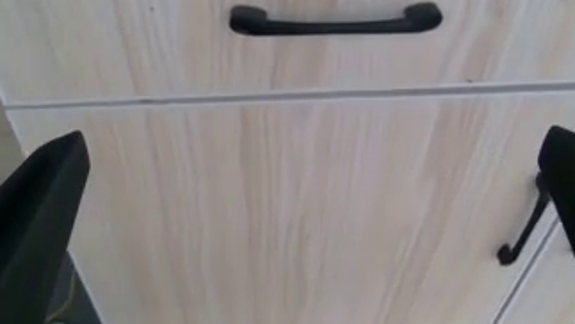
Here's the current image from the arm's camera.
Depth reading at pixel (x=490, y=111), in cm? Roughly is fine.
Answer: From the lens, pixel (x=490, y=111) is about 48cm away.
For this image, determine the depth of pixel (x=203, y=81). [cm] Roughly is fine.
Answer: Pixel (x=203, y=81) appears at a camera distance of 41cm.
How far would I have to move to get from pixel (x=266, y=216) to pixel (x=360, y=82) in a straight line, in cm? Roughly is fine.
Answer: A string stretched from pixel (x=266, y=216) to pixel (x=360, y=82) would measure 18cm.
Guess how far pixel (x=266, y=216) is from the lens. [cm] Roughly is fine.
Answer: Seen from the camera, pixel (x=266, y=216) lies at a depth of 56cm.
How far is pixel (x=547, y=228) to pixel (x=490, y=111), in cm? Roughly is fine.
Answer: The actual distance between pixel (x=547, y=228) and pixel (x=490, y=111) is close to 21cm.
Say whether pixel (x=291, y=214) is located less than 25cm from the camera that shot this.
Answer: no
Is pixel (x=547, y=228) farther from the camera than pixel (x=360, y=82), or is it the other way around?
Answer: Out of pixel (x=547, y=228) and pixel (x=360, y=82), the one further from the camera is pixel (x=547, y=228).
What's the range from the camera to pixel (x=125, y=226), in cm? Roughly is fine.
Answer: Pixel (x=125, y=226) lies at roughly 55cm from the camera.
